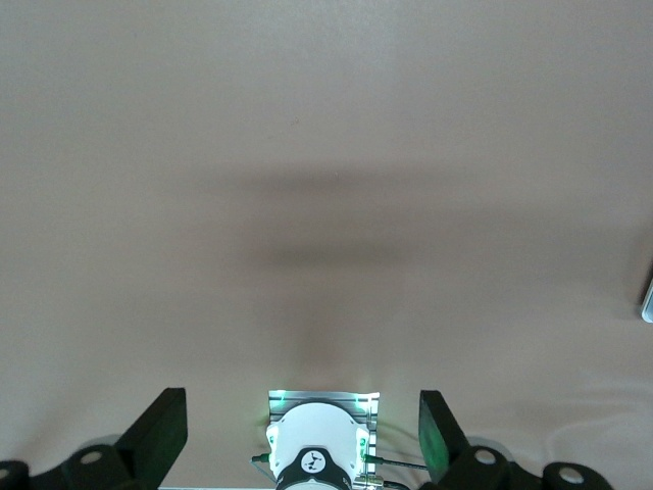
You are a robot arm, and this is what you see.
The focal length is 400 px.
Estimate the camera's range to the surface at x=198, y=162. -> 53.4 centimetres.
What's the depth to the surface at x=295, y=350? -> About 65.6 centimetres from the camera.
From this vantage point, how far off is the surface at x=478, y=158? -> Maybe 52.5 centimetres.
